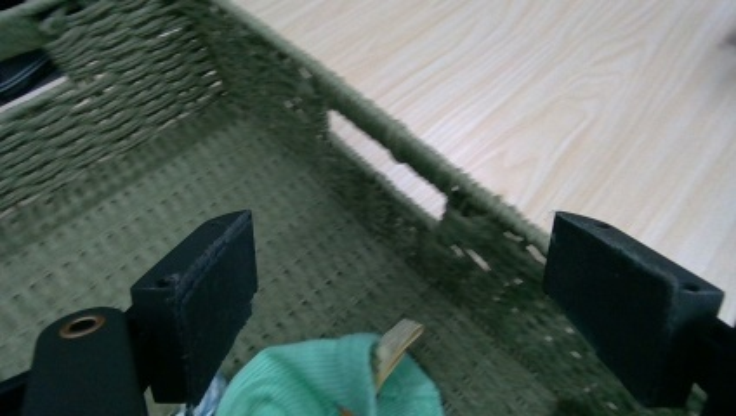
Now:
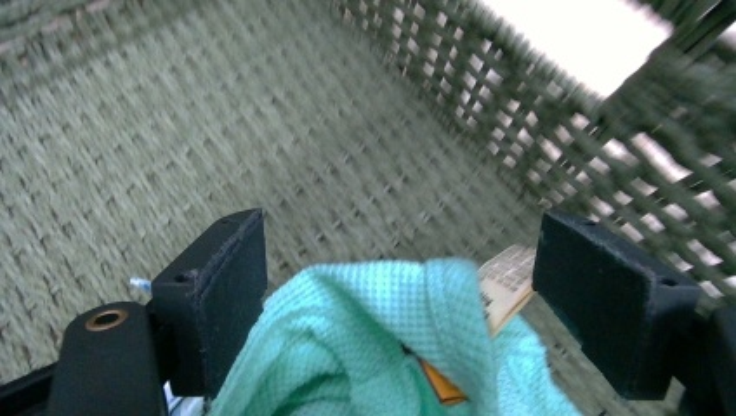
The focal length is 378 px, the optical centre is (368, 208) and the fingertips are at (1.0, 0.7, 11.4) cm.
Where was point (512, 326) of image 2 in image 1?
[415, 378]
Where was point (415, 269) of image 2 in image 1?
[332, 344]
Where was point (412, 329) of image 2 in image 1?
[330, 386]
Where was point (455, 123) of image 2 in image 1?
[373, 228]
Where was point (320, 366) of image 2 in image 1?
out of view
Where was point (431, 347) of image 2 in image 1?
[342, 397]
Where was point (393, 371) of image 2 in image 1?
out of view
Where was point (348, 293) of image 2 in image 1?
[291, 365]
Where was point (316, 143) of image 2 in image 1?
[273, 250]
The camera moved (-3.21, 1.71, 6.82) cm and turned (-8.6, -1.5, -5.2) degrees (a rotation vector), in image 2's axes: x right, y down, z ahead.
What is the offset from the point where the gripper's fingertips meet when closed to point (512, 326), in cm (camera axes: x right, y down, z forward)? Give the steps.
Same point in image 1: (415, 378)
Lens distortion: small
Without the rotation = (415, 378) rotated by (8.6, 1.5, 5.2) degrees = (410, 318)
Parallax in x = 410 - 512 = -102 px
Pixels from centre = 410 - 368 = 42 px
Depth = (focal length · move right - pixels from centre · move ahead) / parallax = (378 · (-3.21) - 42 · 6.82) / (-102) = (-1213.38 - 286.44) / (-102) = -1499.82 / (-102) = 14.7 cm
Right of the camera = (x - centre x) · depth / focal length = (512 - 368) · 14.7 / 378 = 5.6 cm
Down from the camera = (y - centre y) · depth / focal length = (326 - 208) · 14.7 / 378 = 4.6 cm
From the fingertips = (right, down, depth) - fingertips = (5.6, 4.6, 14.7) - (1.0, 0.7, 11.4) = (4.6, 3.9, 3.3) cm
Is that point where the fingertips would close? no
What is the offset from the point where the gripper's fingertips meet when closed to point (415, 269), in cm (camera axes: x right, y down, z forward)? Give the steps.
Same point in image 1: (332, 344)
Lens distortion: small
Without the rotation = (332, 344) rotated by (8.6, 1.5, 5.2) degrees = (334, 279)
Parallax in x = 334 - 415 = -81 px
Pixels from centre = 334 - 368 = -34 px
Depth = (focal length · move right - pixels from centre · move ahead) / parallax = (378 · (-3.21) - (-34) · 6.82) / (-81) = (-1213.38 - (-231.88)) / (-81) = -981.5 / (-81) = 12.1 cm
Right of the camera = (x - centre x) · depth / focal length = (415 - 368) · 12.1 / 378 = 1.5 cm
Down from the camera = (y - centre y) · depth / focal length = (269 - 208) · 12.1 / 378 = 2.0 cm
From the fingertips = (right, down, depth) - fingertips = (1.5, 2.0, 12.1) - (1.0, 0.7, 11.4) = (0.5, 1.3, 0.7) cm
Is that point where the fingertips would close? maybe
